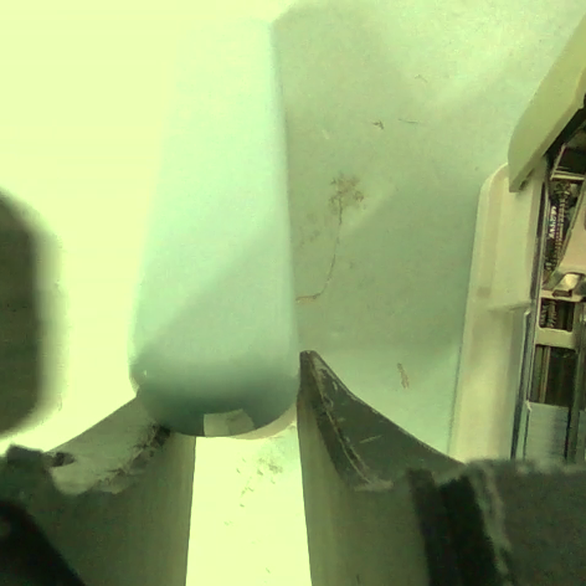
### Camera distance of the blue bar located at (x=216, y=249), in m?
0.094

